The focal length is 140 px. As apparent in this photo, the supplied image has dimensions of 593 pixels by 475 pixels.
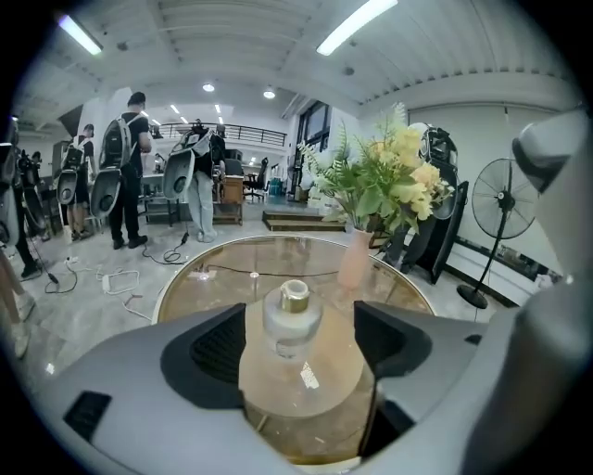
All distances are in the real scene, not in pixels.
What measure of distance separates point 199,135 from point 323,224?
7.143 feet

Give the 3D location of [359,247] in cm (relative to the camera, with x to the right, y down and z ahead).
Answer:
(12.9, 2.3, 28.0)

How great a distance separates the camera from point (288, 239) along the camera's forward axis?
1.853ft

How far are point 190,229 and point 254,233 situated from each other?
93.7 centimetres

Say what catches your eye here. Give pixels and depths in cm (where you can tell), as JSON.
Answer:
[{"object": "pale vase", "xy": [357, 260], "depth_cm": 29.3}, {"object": "container", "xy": [291, 319]}, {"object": "fan", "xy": [505, 209]}]

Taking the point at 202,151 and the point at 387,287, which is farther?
the point at 202,151

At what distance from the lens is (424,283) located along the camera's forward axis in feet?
3.630

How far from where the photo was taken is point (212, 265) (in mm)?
357

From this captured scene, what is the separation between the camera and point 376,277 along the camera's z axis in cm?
42.7

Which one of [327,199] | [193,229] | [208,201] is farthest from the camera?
[327,199]

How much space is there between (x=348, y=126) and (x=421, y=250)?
3389mm

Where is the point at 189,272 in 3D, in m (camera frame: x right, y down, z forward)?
(-0.253, 0.084, 0.276)

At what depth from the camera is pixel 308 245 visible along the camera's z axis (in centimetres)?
56.9

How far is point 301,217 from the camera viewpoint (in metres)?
2.564

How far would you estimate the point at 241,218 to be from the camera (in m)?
2.253

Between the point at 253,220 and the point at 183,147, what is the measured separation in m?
1.672

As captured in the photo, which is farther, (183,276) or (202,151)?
(202,151)

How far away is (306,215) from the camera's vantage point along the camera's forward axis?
2600mm
